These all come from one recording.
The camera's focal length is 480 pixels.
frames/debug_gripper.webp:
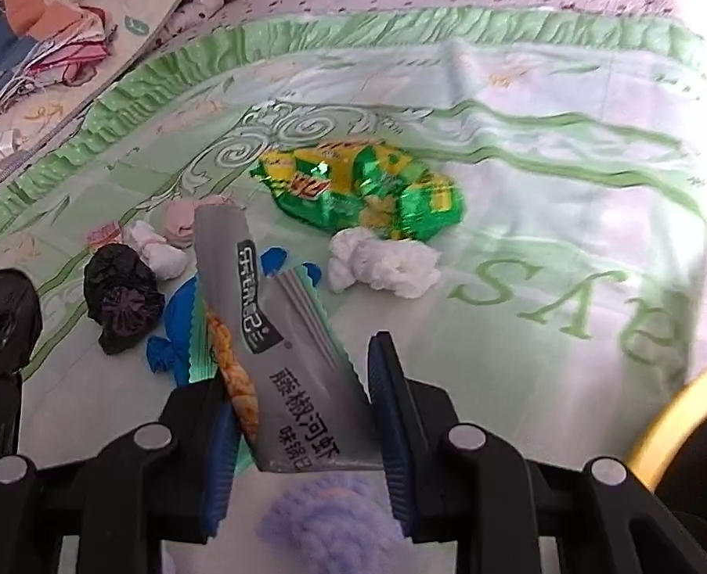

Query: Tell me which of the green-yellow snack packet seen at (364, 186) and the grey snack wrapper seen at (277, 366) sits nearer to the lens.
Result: The grey snack wrapper.
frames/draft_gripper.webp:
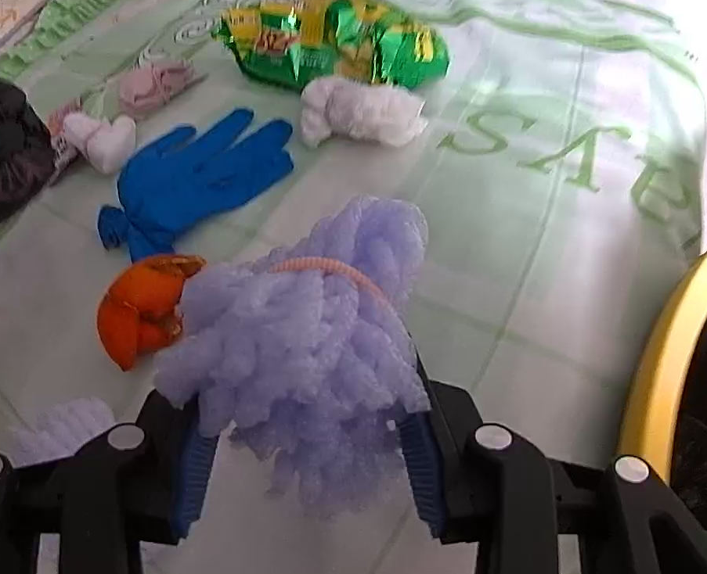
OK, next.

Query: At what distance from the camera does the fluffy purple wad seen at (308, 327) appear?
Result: ~87 millimeters.
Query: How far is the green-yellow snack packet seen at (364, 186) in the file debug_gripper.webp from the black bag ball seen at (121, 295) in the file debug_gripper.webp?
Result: ~212 millimeters.
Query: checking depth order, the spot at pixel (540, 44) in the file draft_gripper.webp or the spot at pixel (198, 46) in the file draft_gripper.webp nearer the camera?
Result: The spot at pixel (540, 44) in the file draft_gripper.webp.
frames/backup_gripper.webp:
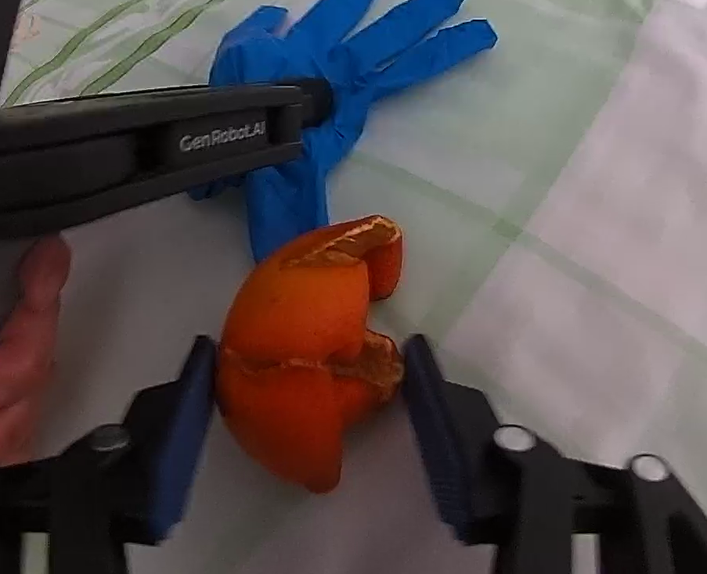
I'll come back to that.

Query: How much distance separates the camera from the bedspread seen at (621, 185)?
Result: ~137 millimeters.
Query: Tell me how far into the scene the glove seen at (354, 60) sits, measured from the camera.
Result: ~171 millimeters.
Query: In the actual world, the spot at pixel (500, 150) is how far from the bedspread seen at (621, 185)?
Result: ~44 millimeters.
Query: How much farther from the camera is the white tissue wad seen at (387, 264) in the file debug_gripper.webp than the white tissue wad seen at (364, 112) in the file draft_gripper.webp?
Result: 52 millimeters.
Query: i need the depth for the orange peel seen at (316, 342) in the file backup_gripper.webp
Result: ~101 millimeters.
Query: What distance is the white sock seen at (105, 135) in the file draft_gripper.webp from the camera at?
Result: ~322 millimeters.
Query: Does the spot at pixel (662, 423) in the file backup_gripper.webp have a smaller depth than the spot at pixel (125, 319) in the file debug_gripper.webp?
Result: Yes.
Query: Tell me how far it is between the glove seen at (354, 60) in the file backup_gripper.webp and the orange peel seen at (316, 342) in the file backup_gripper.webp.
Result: ~121 millimeters.
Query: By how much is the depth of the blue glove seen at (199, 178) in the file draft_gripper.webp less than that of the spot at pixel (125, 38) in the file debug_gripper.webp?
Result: 649 millimeters.
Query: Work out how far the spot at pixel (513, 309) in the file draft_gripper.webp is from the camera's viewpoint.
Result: ~215 millimeters.
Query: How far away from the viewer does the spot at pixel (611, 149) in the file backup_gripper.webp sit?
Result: ~143 millimeters.
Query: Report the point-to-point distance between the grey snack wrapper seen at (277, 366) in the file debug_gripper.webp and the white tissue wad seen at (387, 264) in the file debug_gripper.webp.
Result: ~223 millimeters.
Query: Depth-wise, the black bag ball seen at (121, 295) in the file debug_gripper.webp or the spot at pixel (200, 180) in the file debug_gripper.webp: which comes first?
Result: The black bag ball seen at (121, 295) in the file debug_gripper.webp.
